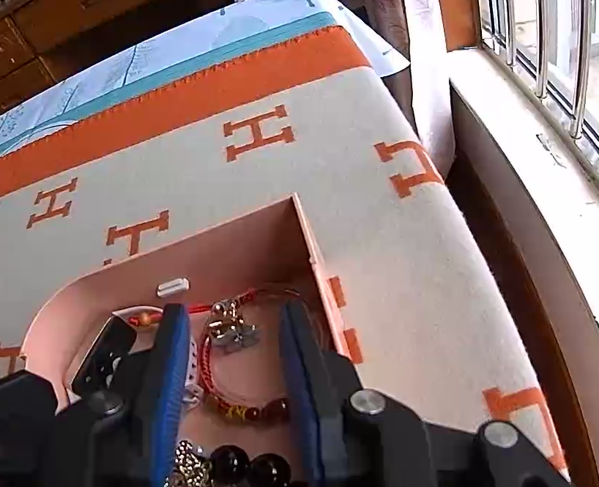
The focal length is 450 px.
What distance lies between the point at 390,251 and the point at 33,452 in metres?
0.168

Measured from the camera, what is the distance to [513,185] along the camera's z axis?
67.5 cm

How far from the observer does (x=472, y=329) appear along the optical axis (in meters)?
0.169

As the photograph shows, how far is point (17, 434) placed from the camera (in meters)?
0.067

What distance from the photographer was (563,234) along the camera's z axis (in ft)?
1.834

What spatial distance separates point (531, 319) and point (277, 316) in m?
0.662

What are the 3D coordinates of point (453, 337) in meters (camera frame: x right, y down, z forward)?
(0.062, 0.038, 0.169)

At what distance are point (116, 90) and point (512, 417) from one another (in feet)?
1.434

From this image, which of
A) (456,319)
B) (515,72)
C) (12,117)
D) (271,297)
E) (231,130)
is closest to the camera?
(456,319)

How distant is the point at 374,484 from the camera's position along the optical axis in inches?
2.58

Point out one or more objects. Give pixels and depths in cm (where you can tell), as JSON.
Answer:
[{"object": "red cord bracelet", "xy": [232, 355]}, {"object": "box", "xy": [232, 245], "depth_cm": 18.4}]

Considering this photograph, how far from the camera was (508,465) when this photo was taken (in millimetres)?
67

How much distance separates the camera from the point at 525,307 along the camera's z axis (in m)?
0.721

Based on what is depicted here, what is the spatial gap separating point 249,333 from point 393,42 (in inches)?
25.50

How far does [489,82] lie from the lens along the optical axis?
2.589ft

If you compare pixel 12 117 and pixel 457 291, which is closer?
pixel 457 291

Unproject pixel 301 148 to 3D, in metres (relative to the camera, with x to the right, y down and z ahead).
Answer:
(0.002, -0.057, 0.265)

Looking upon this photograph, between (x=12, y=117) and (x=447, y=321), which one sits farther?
(x=12, y=117)
